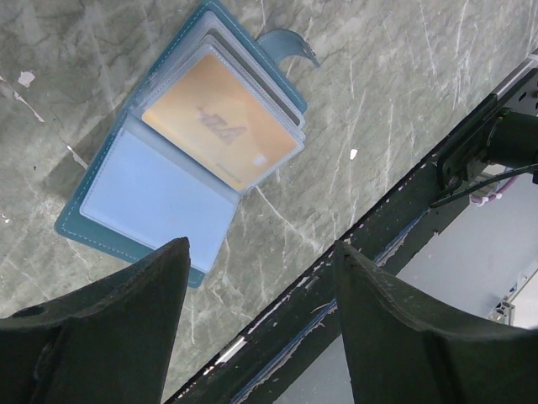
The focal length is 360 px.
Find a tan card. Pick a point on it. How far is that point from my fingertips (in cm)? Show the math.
Where the fingertips would meet: pixel (259, 247), depth ≈ 14.9 cm
Tan card: pixel (208, 114), depth ≈ 21.1 cm
Ahead = object depth - fingertip depth = 21.1 - 14.9 = 6.2 cm
Right of the fingertips ≈ -3.3 cm
Down from the fingertips ≈ -7.0 cm
Straight-line distance = sqrt(ahead^2 + right^2 + down^2) = sqrt(6.2^2 + (-3.3)^2 + (-7.0)^2) = 9.9 cm
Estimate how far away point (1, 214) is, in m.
0.192
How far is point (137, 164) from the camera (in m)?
0.202
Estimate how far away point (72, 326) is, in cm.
6.5
